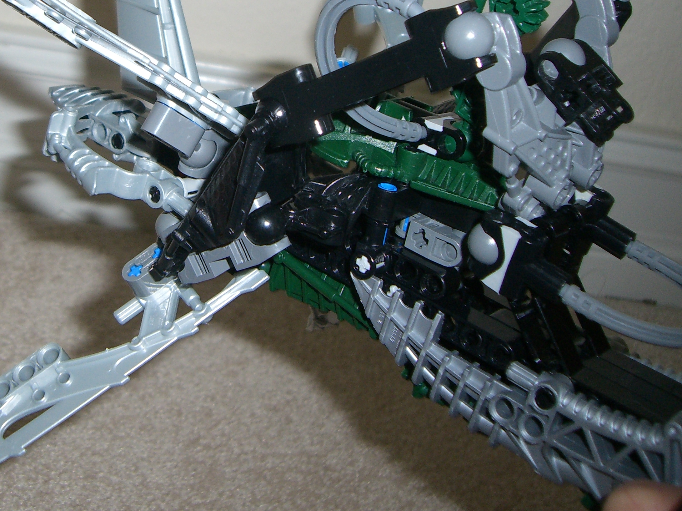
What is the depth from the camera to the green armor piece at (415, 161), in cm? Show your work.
Edge pixels: (311, 143), (497, 202)
Actual size across the line of sight ~ 5.2 cm
Apparent size = sqrt((497 - 311)**2 + (202 - 143)**2) = 195 px
Focal length ~ 1100 px
Depth = focal length * actual size / apparent size = 1100 * 5.2 / 195 = 29.3 cm
